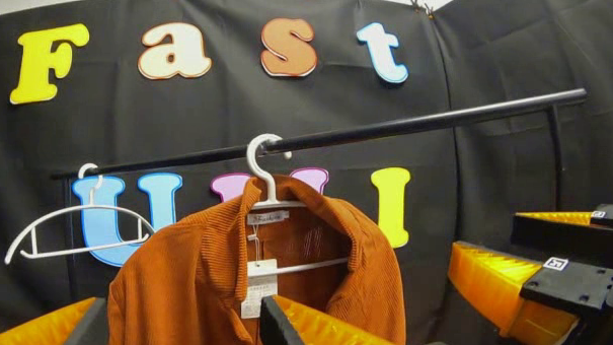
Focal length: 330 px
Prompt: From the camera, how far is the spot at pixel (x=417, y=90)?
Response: Approx. 1.190 meters

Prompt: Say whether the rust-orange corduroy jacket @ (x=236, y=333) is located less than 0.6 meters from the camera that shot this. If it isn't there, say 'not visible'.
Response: Yes

